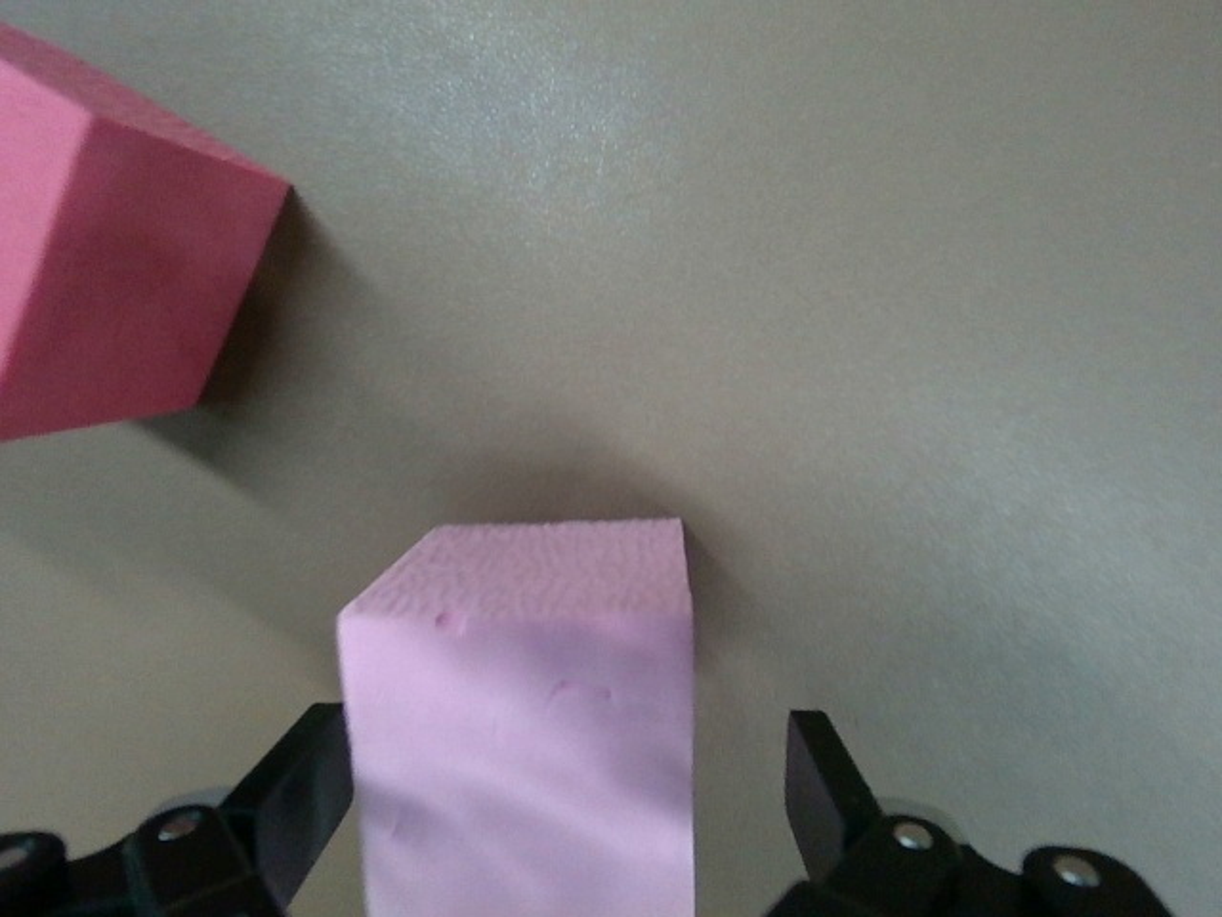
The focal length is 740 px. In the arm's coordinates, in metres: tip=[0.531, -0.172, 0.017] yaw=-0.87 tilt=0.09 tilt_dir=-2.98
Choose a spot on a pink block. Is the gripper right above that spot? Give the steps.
Pink block: at (526, 736)
Where the gripper would land: (570, 746)
Offset right in the picture ≈ -0.003 m
Offset up in the picture ≈ 0.025 m
Picture right, in the arm's axes = (cos(yaw), sin(yaw)) = (cos(-0.87), sin(-0.87)) = (0.645, -0.764)
Picture up, in the arm's axes = (-sin(yaw), cos(yaw)) = (0.764, 0.645)
Move = offset right * picture right + offset up * picture up = -0.003 * (0.645, -0.764) + 0.025 * (0.764, 0.645) = (0.017, 0.018) m
Target = tip + move = (0.531, -0.172) + (0.017, 0.018) = (0.548, -0.154) m
Length of the move = sqrt(0.017^2 + 0.018^2) = 0.025 m
Lined up (within 0.02 m)? 0.025 >= 0.02, so no
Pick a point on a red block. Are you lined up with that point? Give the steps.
Red block: at (107, 249)
Where the gripper would land: (570, 746)
Offset right in the picture ≈ -0.074 m
Offset up in the picture ≈ 0.106 m
Picture right, in the arm's axes = (cos(yaw), sin(yaw)) = (cos(-0.87), sin(-0.87)) = (0.645, -0.764)
Picture up, in the arm's axes = (-sin(yaw), cos(yaw)) = (0.764, 0.645)
Move = offset right * picture right + offset up * picture up = -0.074 * (0.645, -0.764) + 0.106 * (0.764, 0.645) = (0.033, 0.125) m
Target = tip + move = (0.531, -0.172) + (0.033, 0.125) = (0.564, -0.047) m
Length of the move = sqrt(0.033^2 + 0.125^2) = 0.129 m
Lined up (within 0.02 m)? 0.129 >= 0.02, so no
